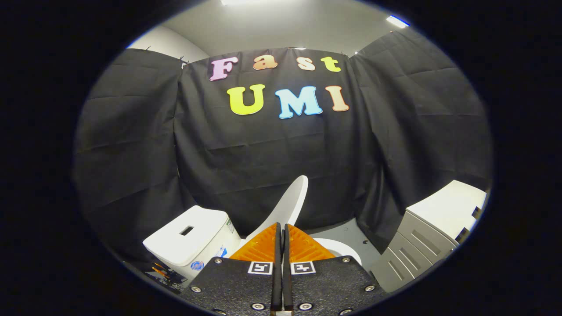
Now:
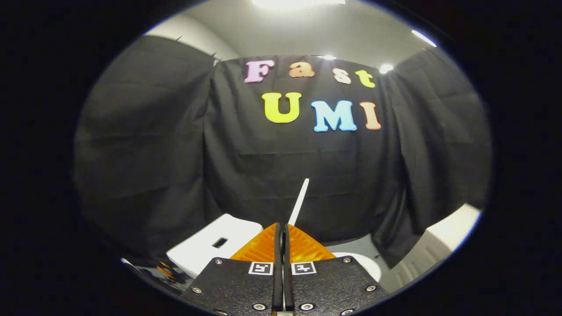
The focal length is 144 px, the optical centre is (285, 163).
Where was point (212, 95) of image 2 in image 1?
[180, 97]
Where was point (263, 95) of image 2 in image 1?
[228, 91]
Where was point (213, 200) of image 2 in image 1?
[190, 197]
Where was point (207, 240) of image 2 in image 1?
[175, 229]
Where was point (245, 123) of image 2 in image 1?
[212, 119]
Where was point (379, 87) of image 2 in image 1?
[345, 70]
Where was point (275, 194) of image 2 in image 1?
[249, 185]
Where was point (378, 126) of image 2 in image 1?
[346, 107]
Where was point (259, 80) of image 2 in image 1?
[224, 77]
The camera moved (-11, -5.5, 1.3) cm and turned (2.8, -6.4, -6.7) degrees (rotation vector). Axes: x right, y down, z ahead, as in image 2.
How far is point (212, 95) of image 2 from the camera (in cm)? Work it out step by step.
Match in image 1: (180, 97)
Lens distortion: too large to triangulate
Estimated depth: about 104.9 cm
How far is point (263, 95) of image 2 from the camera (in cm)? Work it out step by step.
Match in image 1: (228, 91)
Lens distortion: too large to triangulate
Estimated depth: about 111.0 cm
